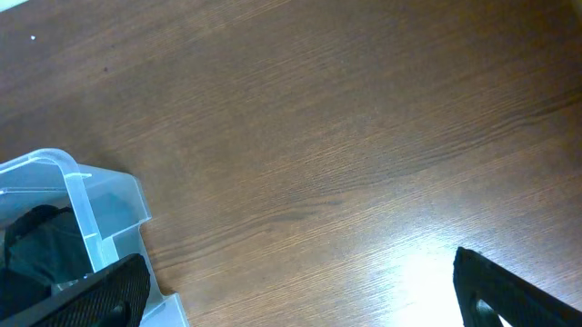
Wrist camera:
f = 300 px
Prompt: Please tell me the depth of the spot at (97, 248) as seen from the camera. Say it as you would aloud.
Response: Twenty-six centimetres

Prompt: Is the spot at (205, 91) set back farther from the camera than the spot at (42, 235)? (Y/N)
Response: Y

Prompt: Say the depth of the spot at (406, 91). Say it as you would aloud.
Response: Thirty-eight centimetres

